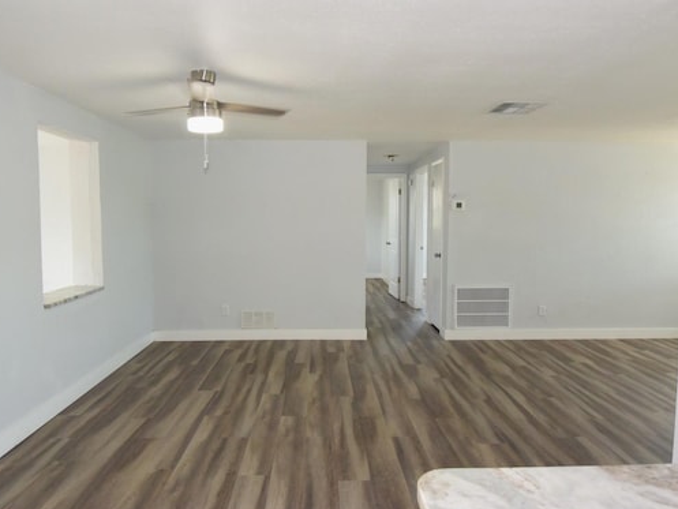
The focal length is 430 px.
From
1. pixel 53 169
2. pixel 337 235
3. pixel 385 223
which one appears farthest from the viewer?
pixel 385 223

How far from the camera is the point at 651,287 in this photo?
513 cm

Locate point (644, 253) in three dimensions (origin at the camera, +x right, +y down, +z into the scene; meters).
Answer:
(3.59, -0.02, 5.11)

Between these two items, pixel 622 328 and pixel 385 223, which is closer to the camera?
pixel 622 328

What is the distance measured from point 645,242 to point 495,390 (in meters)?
3.05

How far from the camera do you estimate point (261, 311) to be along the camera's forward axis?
194 inches

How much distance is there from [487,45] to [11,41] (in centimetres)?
235

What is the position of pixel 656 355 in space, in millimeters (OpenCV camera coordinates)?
(3298, 1047, 4540)

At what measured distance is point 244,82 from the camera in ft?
8.63

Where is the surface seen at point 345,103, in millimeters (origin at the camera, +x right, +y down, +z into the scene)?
(47, -1125, 3150)

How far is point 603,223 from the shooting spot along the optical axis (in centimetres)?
506

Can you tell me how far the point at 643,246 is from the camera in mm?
5106

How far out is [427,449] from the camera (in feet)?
8.69

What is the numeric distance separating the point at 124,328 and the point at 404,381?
9.06ft

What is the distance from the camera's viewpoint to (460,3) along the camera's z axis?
1.68 metres

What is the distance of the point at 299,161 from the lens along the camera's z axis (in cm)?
481

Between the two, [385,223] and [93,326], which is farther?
[385,223]

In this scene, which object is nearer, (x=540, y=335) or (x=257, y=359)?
(x=257, y=359)

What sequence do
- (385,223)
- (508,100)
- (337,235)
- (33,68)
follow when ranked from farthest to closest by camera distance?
(385,223)
(337,235)
(508,100)
(33,68)

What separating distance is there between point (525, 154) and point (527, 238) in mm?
965

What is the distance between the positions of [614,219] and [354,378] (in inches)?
144

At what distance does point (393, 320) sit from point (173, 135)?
365cm

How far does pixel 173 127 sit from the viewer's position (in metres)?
4.02
